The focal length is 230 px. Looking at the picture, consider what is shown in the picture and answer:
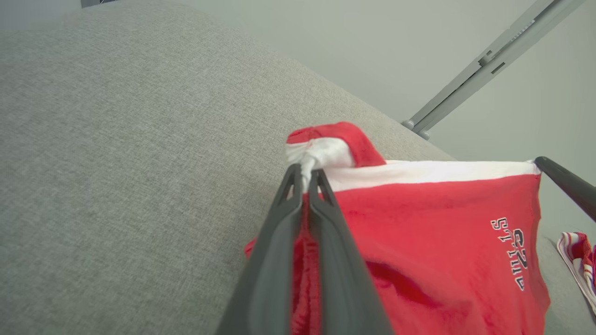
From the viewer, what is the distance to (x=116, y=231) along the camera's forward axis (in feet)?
0.380

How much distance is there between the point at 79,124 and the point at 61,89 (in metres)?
0.037

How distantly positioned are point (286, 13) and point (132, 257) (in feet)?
2.116

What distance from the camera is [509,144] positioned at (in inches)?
26.71

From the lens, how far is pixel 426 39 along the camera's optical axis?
1.826 ft

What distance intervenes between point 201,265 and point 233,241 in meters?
0.021

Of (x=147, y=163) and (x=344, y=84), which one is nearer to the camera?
(x=147, y=163)

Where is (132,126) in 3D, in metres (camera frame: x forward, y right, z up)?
(0.153, -0.114, 0.023)

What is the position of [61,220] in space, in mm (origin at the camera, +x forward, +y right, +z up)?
(108, -119, -31)

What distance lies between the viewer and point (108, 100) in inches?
6.21

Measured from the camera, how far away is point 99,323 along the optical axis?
95 millimetres

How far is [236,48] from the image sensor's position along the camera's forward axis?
0.895ft

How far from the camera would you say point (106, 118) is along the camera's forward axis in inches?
5.87

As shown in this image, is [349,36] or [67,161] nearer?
[67,161]

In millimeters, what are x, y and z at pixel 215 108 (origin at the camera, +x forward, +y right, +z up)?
(194, -70, 44)

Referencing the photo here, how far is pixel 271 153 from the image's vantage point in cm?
18.9

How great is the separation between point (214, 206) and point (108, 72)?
0.140 metres

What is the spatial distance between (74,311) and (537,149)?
1013 mm

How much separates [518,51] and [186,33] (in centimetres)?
72.1

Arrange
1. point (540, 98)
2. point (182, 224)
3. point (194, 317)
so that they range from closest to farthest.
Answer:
point (194, 317) < point (182, 224) < point (540, 98)

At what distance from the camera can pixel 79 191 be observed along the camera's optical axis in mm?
119

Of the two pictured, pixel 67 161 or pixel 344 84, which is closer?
pixel 67 161

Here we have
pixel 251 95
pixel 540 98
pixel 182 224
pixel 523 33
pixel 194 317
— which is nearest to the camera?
pixel 194 317
